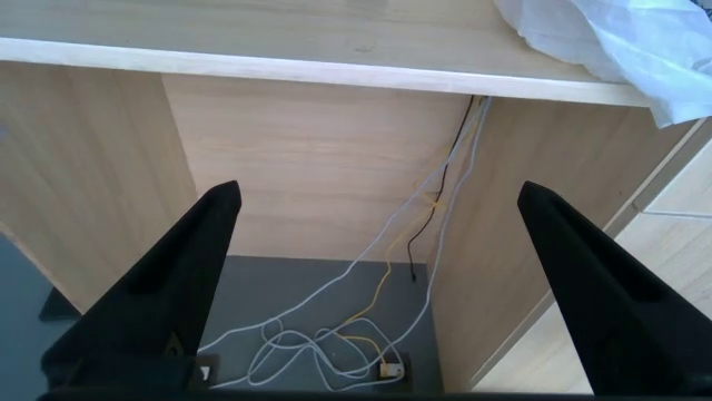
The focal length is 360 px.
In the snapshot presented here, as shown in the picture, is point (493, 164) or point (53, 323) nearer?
point (493, 164)

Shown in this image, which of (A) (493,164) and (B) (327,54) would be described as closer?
(B) (327,54)

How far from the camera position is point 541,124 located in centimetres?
61.6

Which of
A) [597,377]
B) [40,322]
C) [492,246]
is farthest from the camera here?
[40,322]

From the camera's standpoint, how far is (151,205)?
30.84 inches

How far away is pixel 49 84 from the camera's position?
19.93 inches

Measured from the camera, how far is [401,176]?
101.1cm

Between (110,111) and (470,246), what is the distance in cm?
78.5

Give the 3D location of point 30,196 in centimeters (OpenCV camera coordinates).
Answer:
(-43.0, -1.7, 48.2)

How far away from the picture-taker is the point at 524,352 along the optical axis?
719mm

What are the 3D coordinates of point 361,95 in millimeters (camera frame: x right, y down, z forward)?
(6, -257, 838)

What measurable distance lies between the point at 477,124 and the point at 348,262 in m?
0.65

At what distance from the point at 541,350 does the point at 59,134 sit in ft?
2.92

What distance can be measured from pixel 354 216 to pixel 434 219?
23.9cm

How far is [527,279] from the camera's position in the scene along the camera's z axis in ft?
2.11

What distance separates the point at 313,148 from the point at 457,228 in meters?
0.43

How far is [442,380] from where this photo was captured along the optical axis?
3.489 ft

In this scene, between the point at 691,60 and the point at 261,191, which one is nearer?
the point at 691,60

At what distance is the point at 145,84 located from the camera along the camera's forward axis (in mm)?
734

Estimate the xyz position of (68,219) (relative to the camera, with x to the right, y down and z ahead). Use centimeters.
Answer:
(-43.2, 1.6, 54.8)

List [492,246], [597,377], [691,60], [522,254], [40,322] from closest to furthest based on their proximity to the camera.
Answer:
[597,377]
[691,60]
[522,254]
[492,246]
[40,322]

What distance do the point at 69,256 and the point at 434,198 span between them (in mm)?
821

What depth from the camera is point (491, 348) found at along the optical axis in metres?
0.78
